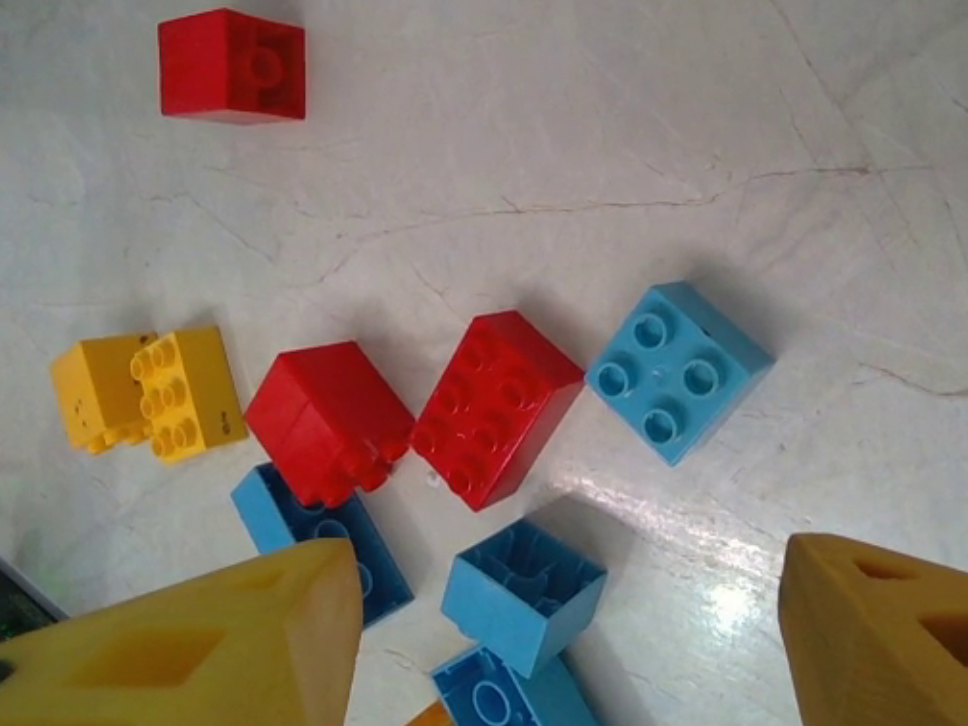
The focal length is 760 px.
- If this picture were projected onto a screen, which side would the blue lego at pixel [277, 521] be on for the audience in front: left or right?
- Left
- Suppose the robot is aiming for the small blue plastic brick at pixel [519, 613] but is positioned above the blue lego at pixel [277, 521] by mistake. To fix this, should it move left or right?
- Right
